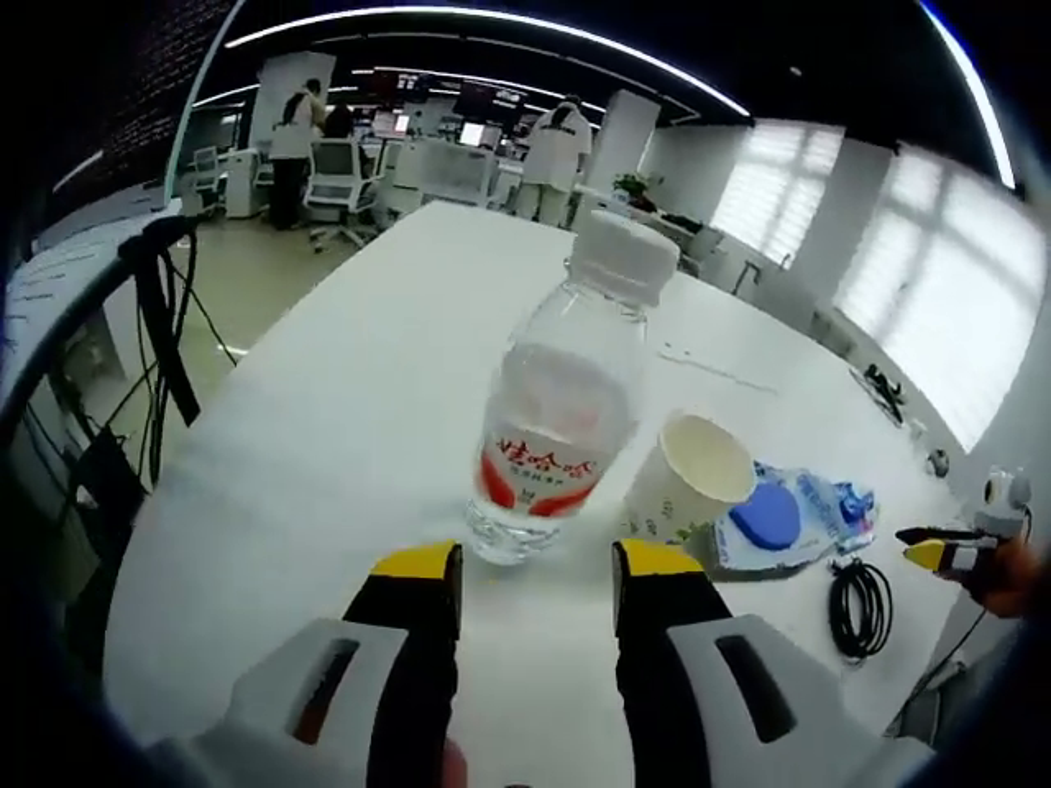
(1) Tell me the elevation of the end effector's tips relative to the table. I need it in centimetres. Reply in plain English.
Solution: The drop is 8 cm.
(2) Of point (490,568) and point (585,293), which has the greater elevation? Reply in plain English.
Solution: It's point (585,293).
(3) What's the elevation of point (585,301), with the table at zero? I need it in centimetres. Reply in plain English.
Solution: Its height is 15 cm.
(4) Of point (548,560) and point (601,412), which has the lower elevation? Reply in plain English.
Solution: It's point (548,560).
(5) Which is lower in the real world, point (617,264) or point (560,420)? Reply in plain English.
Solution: It's point (560,420).
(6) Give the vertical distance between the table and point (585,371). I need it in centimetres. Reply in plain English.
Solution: Its height is 14 cm.
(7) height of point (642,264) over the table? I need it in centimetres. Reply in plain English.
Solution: It's 17 cm up.
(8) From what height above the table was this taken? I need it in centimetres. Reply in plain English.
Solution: The camera is at 19 cm.
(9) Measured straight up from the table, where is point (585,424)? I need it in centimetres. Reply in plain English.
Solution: It's 12 cm up.
